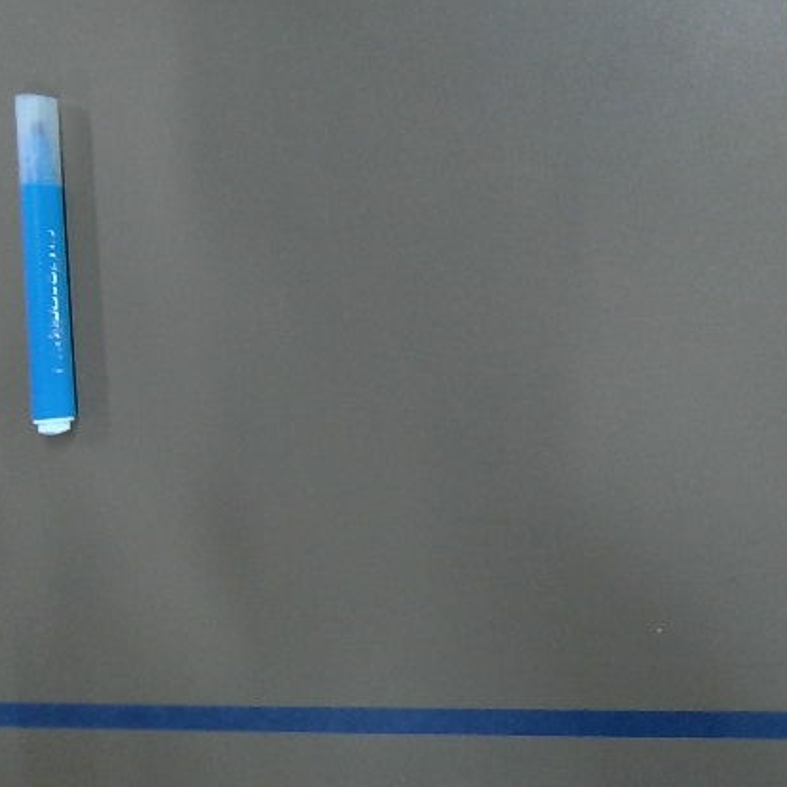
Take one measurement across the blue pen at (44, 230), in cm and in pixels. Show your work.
True size ≈ 13.3 cm
Edge pixels: (37, 96), (55, 434)
Size in the image = √((55 − 37)² + (434 − 96)²) = 338 px
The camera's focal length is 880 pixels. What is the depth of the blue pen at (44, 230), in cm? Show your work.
Distance = focal length × true size / size in the image = 880 × 13.3 / 338 = 34.6 cm
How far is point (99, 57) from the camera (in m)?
0.354
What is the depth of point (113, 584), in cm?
35.0
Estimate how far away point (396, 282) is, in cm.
33.8
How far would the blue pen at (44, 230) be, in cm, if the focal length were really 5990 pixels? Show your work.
Distance = focal length × true size / size in the image = 5990 × 13.3 / 338 = 235.7 cm
